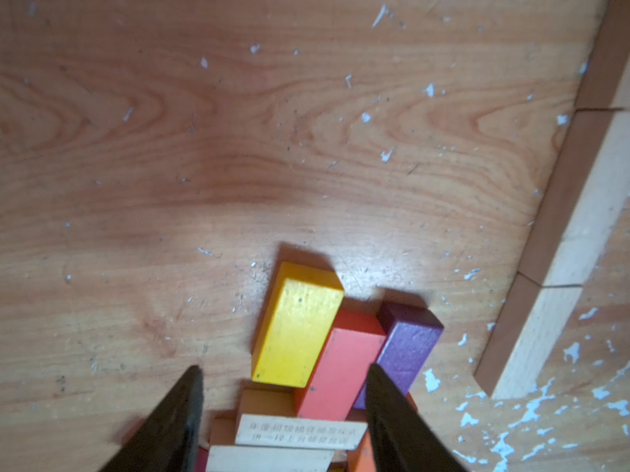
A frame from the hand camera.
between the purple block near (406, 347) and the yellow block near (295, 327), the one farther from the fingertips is the purple block.
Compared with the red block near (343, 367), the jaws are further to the left in the image.
